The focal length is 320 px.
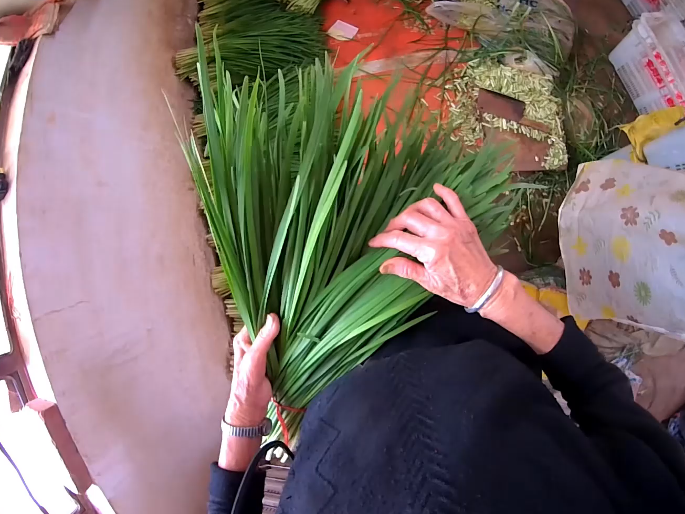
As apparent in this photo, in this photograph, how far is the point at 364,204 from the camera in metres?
0.362

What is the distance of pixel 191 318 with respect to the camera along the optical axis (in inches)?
40.41

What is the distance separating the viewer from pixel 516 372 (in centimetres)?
23.9

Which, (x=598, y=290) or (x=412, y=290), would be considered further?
(x=598, y=290)

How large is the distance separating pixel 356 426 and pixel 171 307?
0.929 meters

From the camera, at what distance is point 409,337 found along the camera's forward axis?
0.376 meters

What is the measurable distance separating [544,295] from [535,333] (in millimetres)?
794

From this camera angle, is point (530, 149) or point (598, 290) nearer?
point (598, 290)

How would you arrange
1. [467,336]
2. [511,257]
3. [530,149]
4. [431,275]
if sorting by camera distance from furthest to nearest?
[511,257] > [530,149] > [467,336] > [431,275]

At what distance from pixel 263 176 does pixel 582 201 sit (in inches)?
34.89

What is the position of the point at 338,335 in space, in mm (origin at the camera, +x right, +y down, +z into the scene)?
(-4, 88, 355)

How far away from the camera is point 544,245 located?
3.875 ft

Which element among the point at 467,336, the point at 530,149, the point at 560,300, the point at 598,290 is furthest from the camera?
the point at 530,149

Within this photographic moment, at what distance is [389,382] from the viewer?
0.268m

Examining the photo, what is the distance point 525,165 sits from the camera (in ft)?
3.373

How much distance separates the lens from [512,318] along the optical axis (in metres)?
0.300

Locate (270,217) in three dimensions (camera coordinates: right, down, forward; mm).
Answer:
(-77, -43, 341)

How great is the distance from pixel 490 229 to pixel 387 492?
0.319m

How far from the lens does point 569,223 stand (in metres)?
0.771

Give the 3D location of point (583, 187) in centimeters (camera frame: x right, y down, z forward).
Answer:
(72.1, -22.2, 74.9)

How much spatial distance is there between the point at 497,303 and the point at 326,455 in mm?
222

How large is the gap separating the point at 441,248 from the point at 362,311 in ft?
0.361

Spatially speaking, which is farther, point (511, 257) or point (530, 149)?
point (511, 257)
